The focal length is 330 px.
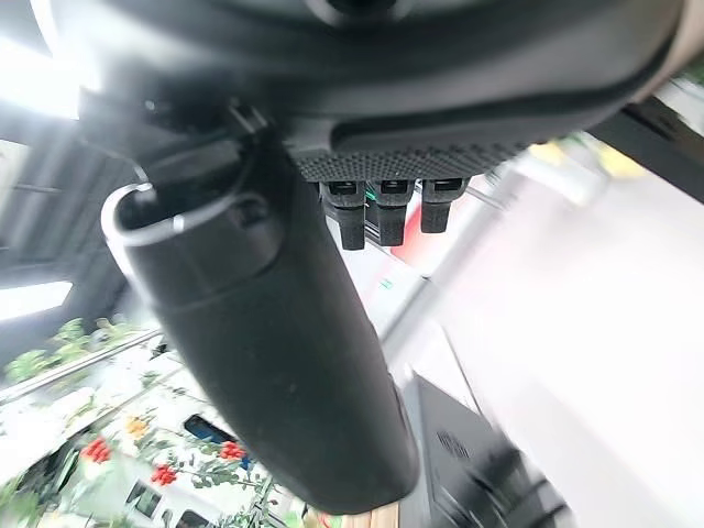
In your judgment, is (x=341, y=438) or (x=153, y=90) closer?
(x=153, y=90)

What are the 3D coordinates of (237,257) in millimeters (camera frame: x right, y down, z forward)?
(-19, -4, 56)

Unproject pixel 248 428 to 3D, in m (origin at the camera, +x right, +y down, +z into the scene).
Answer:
(-0.023, 0.034, 0.075)

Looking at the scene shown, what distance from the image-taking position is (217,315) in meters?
0.063

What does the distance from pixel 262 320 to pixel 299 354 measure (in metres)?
0.011

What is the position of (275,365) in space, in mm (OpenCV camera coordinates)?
(-16, 18, 69)

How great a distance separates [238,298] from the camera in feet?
0.202

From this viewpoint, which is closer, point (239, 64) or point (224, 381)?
point (239, 64)

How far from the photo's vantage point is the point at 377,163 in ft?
0.246

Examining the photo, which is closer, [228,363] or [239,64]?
[239,64]

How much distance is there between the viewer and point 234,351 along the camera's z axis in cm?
6.7

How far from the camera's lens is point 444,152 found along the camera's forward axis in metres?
0.067

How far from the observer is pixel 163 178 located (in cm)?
5.3

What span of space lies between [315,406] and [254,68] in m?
0.065

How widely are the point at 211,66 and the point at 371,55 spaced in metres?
0.023

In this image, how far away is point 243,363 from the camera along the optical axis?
6.8 cm

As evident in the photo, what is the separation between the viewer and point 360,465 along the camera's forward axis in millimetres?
84

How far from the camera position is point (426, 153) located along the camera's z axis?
6.9 centimetres

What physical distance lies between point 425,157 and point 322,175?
0.079 ft
